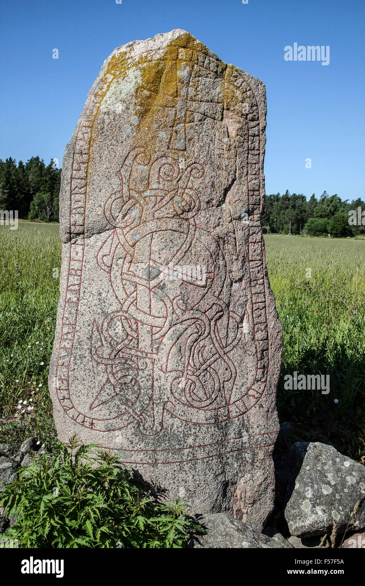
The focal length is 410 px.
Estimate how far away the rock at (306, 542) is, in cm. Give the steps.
Opposite edges: (288, 541), (320, 541)
Physical span: about 19.5 cm
Apparent span = 320 - 288 = 32 px
Distance = focal length * physical span / apparent span = 410 * 19.5 / 32 = 249.8 cm
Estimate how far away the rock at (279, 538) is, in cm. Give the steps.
Opposite edges: (264, 528), (293, 548)
Physical span: about 21.6 cm
Apparent span = sqrt((293 - 264)^2 + (548 - 528)^2) = 35 px
Distance = focal length * physical span / apparent span = 410 * 21.6 / 35 = 253.0 cm
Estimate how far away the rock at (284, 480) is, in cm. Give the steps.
Opposite edges: (281, 455), (282, 509)
Physical span: about 35.7 cm
Apparent span = sqrt((282 - 281)^2 + (509 - 455)^2) = 54 px
Distance = focal length * physical span / apparent span = 410 * 35.7 / 54 = 271.1 cm
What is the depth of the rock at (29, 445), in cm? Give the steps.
Opposite edges: (20, 447), (37, 447)
Physical span: about 12.3 cm
Apparent span = 37 - 20 = 17 px
Distance = focal length * physical span / apparent span = 410 * 12.3 / 17 = 296.6 cm
